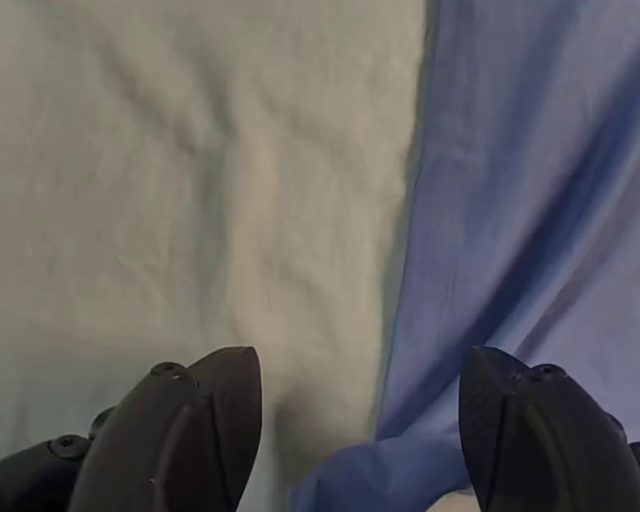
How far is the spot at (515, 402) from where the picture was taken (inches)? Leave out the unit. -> 3.2
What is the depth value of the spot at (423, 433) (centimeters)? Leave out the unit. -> 14.2
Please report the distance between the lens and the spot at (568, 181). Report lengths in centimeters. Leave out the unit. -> 16.4
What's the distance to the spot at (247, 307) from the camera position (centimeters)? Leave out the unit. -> 14.6
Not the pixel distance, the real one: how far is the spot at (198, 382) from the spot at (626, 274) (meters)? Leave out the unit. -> 0.187
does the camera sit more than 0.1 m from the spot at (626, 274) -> Yes.
